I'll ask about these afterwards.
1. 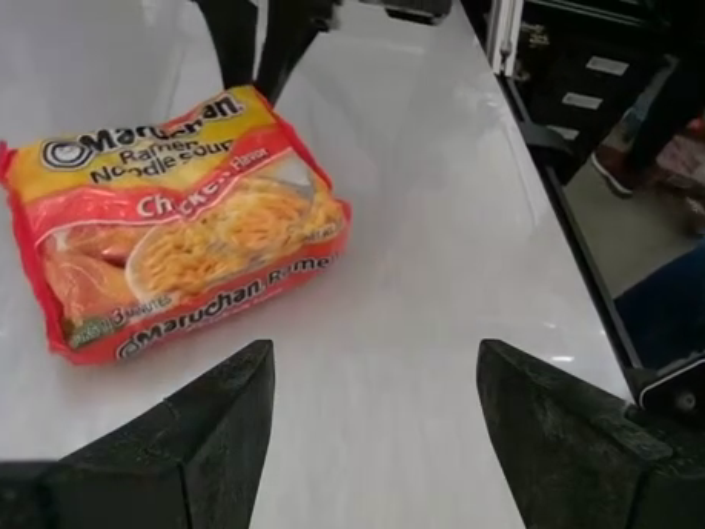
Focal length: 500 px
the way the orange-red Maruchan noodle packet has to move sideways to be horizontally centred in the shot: right.
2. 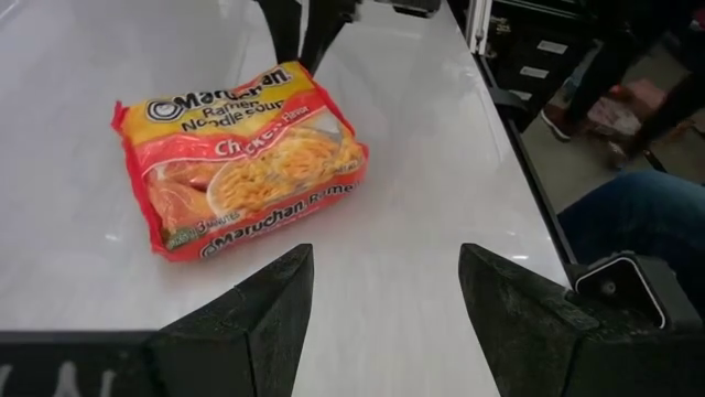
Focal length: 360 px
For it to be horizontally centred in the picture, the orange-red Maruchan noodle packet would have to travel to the right.
